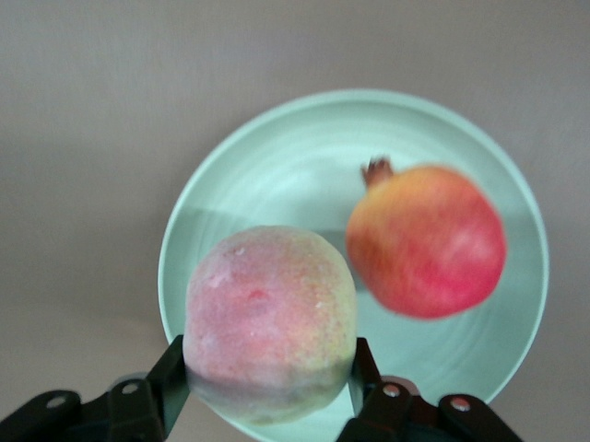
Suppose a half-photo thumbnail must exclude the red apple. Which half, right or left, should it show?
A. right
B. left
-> B
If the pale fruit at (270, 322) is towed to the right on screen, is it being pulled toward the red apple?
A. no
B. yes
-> B
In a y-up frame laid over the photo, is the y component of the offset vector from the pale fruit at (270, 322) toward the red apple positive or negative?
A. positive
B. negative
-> A
